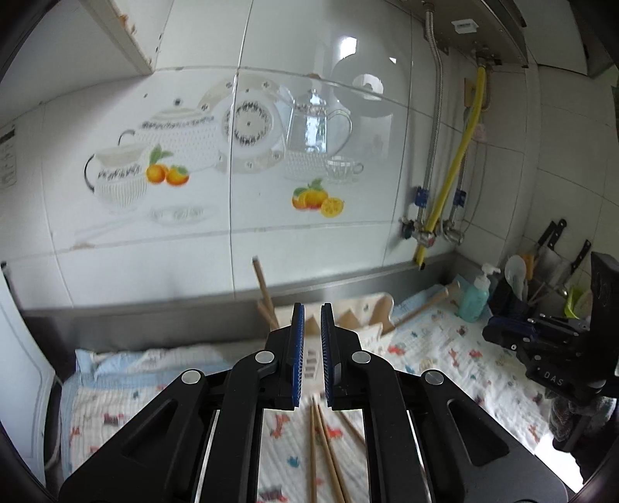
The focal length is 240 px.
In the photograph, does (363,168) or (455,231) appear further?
(455,231)

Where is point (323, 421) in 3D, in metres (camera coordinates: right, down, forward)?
(0.017, 0.256, 0.291)

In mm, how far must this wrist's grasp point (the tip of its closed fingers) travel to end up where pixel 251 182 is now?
261

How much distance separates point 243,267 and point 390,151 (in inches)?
13.69

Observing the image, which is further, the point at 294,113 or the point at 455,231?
the point at 455,231

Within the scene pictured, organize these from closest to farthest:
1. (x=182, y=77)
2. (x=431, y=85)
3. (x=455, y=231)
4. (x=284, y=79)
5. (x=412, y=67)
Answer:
(x=182, y=77) < (x=284, y=79) < (x=412, y=67) < (x=431, y=85) < (x=455, y=231)

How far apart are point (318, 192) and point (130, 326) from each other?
15.91 inches

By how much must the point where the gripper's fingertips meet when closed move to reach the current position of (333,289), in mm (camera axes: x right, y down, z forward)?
(42, 43, 333)

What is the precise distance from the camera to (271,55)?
260mm

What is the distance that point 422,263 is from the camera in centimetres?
57.6

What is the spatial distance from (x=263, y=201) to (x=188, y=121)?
16.8cm

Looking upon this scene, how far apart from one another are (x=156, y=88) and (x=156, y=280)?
0.292 meters

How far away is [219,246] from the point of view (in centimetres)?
35.4

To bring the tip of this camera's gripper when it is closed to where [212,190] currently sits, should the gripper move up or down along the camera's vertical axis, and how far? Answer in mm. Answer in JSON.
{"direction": "up", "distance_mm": 121}

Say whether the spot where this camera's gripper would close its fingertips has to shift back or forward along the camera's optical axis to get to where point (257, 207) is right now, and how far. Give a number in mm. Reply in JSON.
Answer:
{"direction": "forward", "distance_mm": 226}

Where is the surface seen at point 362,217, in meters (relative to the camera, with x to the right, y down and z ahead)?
(0.097, -0.063, 0.454)

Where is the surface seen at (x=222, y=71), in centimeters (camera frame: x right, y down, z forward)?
(-12.5, -24.8, 24.4)

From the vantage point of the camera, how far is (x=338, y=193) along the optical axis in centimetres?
40.9

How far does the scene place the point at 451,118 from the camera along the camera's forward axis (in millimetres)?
451

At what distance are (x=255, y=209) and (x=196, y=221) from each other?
0.306 ft

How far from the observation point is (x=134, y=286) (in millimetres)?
309

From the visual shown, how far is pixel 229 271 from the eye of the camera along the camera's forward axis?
0.379 meters

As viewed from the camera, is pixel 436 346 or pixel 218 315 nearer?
pixel 218 315

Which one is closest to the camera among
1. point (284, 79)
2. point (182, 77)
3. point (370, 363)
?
point (370, 363)

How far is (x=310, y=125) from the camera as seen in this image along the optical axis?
0.336 m

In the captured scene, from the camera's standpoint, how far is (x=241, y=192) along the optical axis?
0.335m

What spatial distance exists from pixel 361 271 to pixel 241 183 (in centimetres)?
31.0
